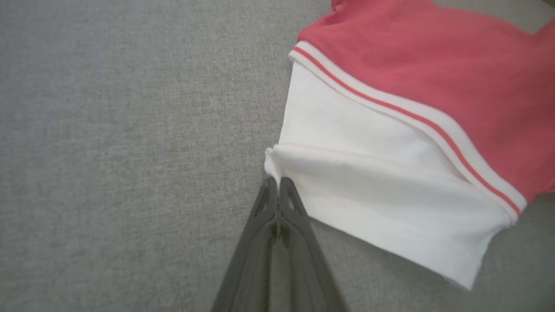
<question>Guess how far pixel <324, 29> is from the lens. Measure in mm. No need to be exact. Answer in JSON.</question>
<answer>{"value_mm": 129}</answer>
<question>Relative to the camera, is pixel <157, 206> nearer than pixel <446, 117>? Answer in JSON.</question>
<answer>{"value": true}</answer>
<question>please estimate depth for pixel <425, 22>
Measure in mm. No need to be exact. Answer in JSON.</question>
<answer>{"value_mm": 141}</answer>
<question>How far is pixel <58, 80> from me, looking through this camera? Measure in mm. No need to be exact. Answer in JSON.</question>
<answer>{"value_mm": 100}</answer>
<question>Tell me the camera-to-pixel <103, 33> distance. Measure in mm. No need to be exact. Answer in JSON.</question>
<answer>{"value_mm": 115}</answer>
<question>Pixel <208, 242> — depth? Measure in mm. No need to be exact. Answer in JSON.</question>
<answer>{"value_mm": 90}</answer>
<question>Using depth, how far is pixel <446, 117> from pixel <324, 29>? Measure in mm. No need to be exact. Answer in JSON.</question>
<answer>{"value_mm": 88}</answer>
